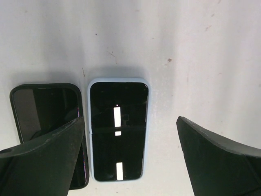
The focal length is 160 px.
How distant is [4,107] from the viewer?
0.184m

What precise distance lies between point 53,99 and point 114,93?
0.229 feet

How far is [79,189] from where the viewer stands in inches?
9.33

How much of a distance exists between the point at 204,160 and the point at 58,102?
15.9 centimetres

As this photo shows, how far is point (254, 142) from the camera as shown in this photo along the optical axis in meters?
0.263

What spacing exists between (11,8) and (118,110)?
15.1 centimetres

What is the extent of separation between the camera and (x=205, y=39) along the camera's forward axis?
19.5 centimetres

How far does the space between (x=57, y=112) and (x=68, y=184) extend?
9.5 centimetres

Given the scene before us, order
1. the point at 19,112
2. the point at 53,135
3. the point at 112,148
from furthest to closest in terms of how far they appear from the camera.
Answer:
the point at 112,148
the point at 19,112
the point at 53,135

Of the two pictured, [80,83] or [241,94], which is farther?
[241,94]

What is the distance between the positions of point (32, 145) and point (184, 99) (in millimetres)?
184

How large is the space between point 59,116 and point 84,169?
3.25 inches

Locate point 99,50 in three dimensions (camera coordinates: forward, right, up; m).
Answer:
(0.180, -0.037, 0.055)

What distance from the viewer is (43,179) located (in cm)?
8.2

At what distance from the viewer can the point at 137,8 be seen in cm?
17.3

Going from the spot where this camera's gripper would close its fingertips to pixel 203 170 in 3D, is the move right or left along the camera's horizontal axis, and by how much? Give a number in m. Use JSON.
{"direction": "right", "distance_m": 0.045}

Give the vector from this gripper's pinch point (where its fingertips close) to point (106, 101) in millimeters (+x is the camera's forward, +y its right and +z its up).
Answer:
(41, -28, 16)

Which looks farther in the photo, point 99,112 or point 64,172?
point 99,112

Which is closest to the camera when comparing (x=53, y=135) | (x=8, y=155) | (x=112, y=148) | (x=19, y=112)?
(x=8, y=155)

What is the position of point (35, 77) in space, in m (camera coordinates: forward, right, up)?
(0.179, -0.108, 0.024)

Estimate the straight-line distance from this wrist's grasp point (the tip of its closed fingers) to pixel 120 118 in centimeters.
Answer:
5.3

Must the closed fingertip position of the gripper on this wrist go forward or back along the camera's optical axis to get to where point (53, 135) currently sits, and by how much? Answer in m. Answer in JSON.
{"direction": "back", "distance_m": 0.048}

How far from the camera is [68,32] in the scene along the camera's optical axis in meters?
0.170

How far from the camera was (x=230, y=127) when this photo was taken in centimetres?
24.5

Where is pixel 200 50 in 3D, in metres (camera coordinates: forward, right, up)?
(0.198, 0.085, 0.061)

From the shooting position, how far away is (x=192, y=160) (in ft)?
0.366

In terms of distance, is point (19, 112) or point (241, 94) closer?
point (19, 112)
